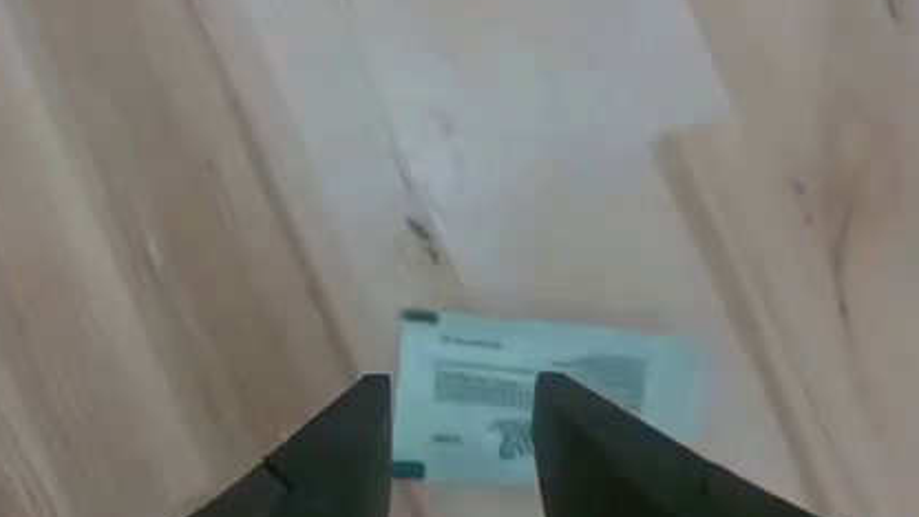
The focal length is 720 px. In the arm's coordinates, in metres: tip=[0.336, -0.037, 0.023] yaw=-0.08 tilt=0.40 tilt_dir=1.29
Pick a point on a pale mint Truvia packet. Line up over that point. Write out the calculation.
Pale mint Truvia packet: at (473, 361)
Where the gripper would land: (435, 374)
Gap right in the picture ≈ 0.008 m
Gap up in the picture ≈ 0.003 m
Picture right, in the arm's axes = (cos(yaw), sin(yaw)) = (cos(-0.08), sin(-0.08)) = (0.997, -0.080)
Picture up, in the arm's axes = (-sin(yaw), cos(yaw)) = (0.080, 0.997)
Move = gap right * picture right + gap up * picture up = 0.008 * (0.997, -0.080) + 0.003 * (0.080, 0.997) = (0.008, 0.002) m
Goal = tip + move = (0.336, -0.037) + (0.008, 0.002) = (0.344, -0.035) m
Distance to move = sqrt(0.008^2 + 0.002^2) = 0.008 m
Lined up already (within 0.02 m)? 0.008 < 0.02, so yes
